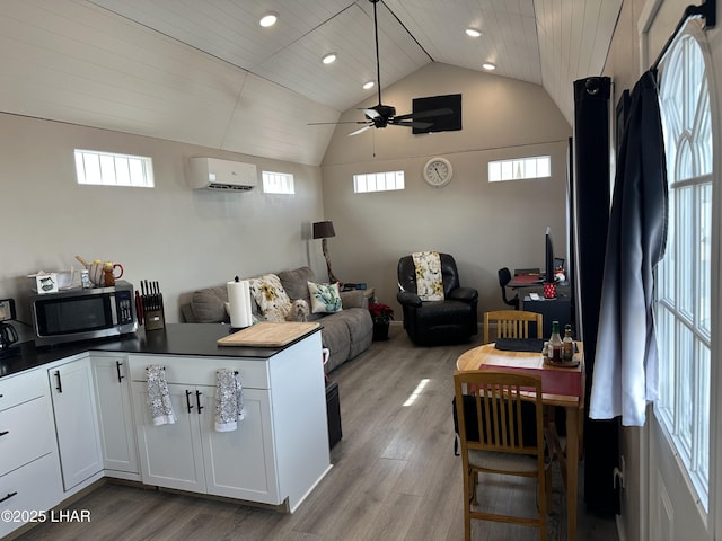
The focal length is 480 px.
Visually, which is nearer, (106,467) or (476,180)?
(106,467)

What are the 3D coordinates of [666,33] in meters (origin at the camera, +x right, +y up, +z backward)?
(0.85, 0.66, -1.36)

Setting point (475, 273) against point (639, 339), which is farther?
point (475, 273)

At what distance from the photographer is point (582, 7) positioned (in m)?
2.42

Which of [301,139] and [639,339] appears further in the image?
[301,139]

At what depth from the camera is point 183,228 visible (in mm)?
4641

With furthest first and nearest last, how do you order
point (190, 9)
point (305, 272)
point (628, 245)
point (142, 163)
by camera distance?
1. point (305, 272)
2. point (142, 163)
3. point (190, 9)
4. point (628, 245)

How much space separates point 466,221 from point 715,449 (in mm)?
5623

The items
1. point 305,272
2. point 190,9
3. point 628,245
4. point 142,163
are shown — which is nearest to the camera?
point 628,245

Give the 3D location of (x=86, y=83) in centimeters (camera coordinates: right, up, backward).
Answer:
(-195, 132, -344)

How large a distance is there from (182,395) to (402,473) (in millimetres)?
1444

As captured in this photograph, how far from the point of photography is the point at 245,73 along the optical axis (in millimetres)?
4633

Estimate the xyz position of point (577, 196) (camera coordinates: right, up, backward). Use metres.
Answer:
(1.11, 0.38, -2.49)

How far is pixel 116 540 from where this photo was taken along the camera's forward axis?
101 inches

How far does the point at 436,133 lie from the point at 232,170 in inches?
115

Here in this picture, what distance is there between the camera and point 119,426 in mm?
2998

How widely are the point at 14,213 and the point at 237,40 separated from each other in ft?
7.06

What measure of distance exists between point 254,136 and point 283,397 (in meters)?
3.64

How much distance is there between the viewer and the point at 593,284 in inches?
94.7

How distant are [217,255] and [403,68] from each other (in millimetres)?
3358

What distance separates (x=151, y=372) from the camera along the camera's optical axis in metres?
2.72

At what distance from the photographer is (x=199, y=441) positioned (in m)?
2.76

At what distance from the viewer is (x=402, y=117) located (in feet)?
14.6
